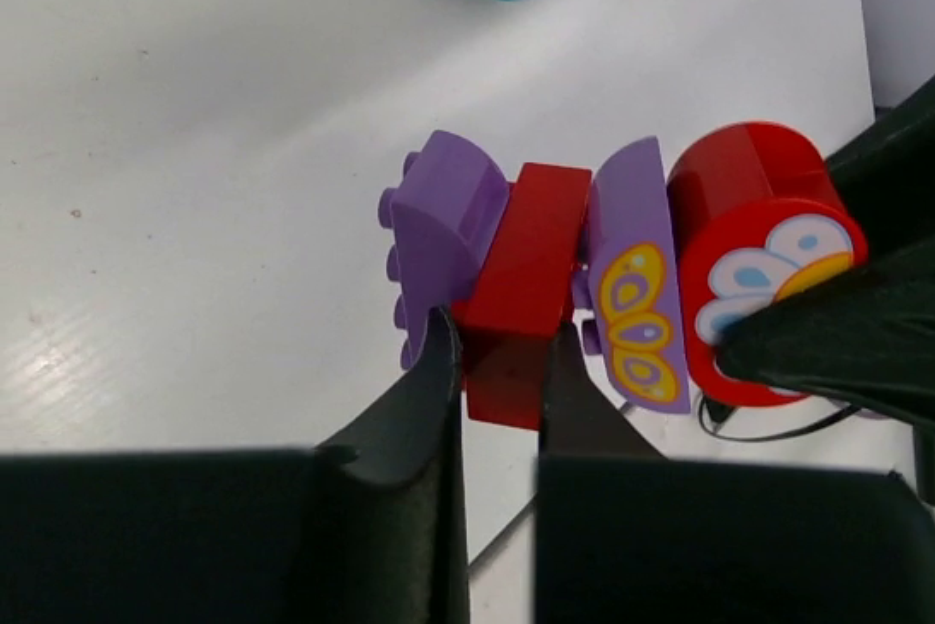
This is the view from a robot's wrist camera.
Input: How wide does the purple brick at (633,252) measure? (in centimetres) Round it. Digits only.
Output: 2
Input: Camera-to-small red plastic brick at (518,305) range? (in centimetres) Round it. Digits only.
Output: 14
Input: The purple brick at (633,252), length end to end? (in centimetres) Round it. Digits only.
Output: 6
